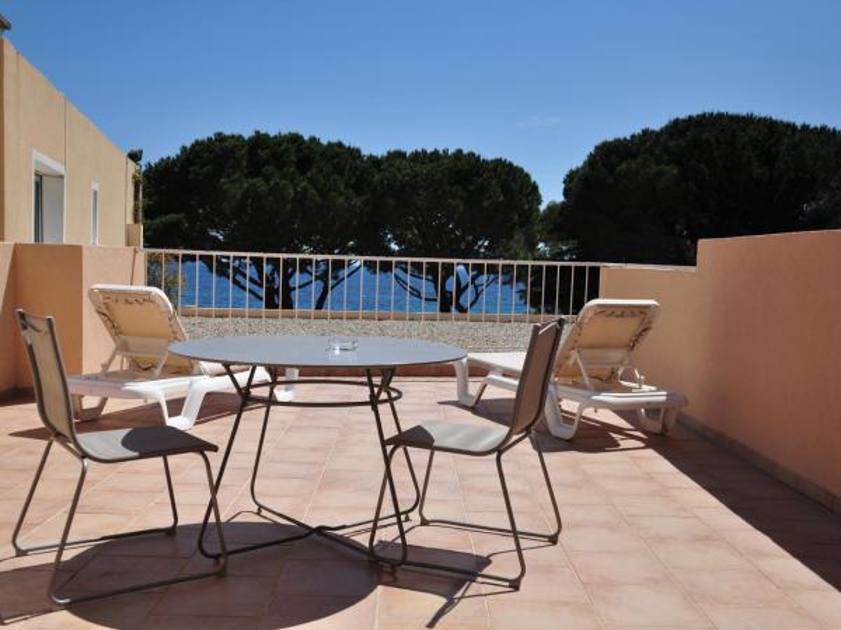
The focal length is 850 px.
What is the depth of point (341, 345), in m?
3.12
